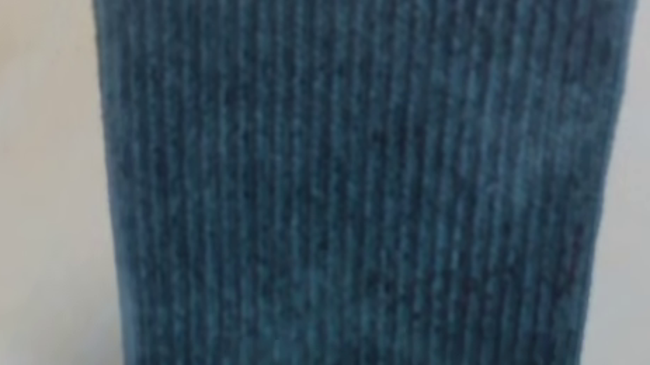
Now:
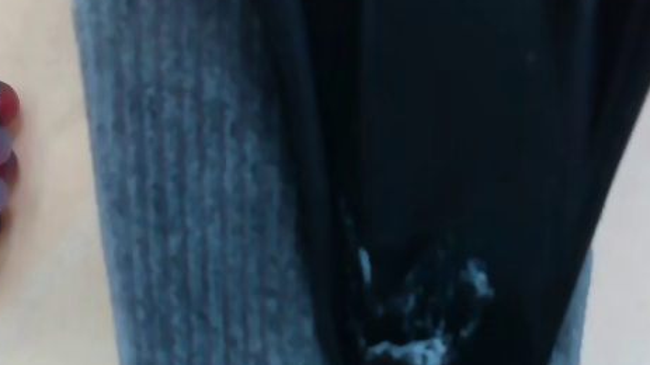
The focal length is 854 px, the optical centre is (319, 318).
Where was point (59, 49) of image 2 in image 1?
out of view
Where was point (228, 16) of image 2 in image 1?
out of view
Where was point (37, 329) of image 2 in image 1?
out of view
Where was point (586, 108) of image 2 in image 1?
moved
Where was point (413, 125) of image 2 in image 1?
out of view
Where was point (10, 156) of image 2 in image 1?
out of view
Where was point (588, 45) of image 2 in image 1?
out of view
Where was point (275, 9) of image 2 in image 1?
out of view
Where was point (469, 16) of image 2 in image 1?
out of view
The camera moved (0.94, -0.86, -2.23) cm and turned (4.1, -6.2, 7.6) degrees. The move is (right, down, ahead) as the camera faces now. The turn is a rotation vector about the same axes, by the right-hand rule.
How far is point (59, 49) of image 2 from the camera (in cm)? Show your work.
Same point in image 1: out of view, so can't triangulate
Depth by eye ≈ 36.4 cm
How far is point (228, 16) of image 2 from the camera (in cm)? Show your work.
Same point in image 1: out of view, so can't triangulate
Depth by eye ≈ 8.9 cm
